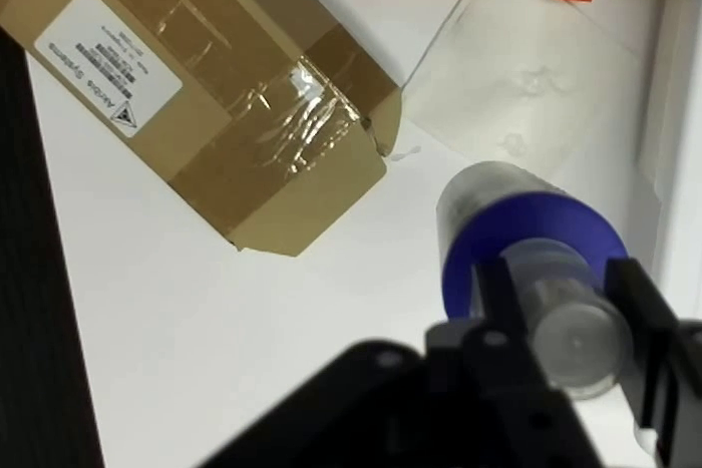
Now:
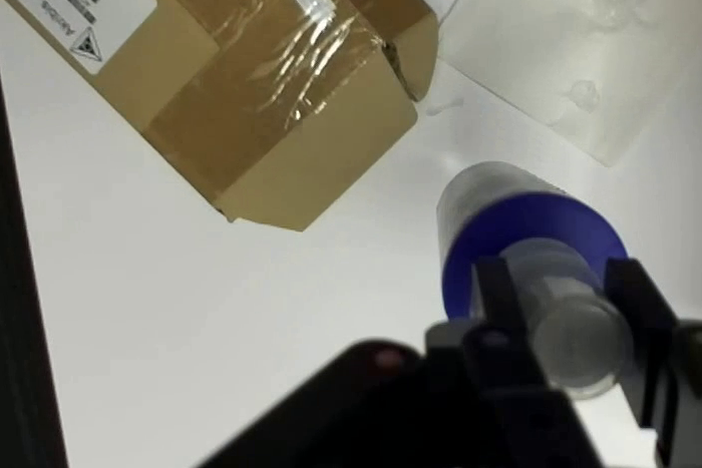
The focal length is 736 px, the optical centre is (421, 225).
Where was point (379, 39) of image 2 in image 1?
[358, 114]
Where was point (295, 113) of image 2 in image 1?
[292, 168]
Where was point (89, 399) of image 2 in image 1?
[116, 388]
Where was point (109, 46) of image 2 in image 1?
[143, 116]
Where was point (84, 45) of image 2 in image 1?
[122, 115]
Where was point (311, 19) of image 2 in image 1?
[304, 99]
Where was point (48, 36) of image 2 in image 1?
[91, 106]
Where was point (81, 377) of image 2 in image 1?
[109, 371]
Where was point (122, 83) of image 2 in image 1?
[153, 144]
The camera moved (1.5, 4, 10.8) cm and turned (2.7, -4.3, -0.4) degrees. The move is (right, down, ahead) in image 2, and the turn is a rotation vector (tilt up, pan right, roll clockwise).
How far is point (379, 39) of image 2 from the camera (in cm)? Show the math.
In image 1: (358, 114)
Lens distortion: small
Without the rotation = (358, 114) rotated by (-2.7, 4.3, 0.4) degrees = (414, 149)
Parallax in y = 149 - 39 = 110 px
Pixels from centre = 149 - 225 = -76 px
Depth = (focal length * move down - pixels from centre * move ahead) / parallax = (736 * 4 - (-76) * 10.8) / 110 = (2944 - (-820.8)) / 110 = 3764.8 / 110 = 34.2 cm
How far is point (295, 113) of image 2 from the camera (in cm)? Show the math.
In image 1: (292, 168)
Lens distortion: small
Without the rotation = (292, 168) rotated by (-2.7, 4.3, 0.4) degrees = (349, 203)
Parallax in y = 203 - 113 = 90 px
Pixels from centre = 203 - 225 = -22 px
Depth = (focal length * move down - pixels from centre * move ahead) / parallax = (736 * 4 - (-22) * 10.8) / 90 = (2944 - (-237.6)) / 90 = 3181.6 / 90 = 35.4 cm
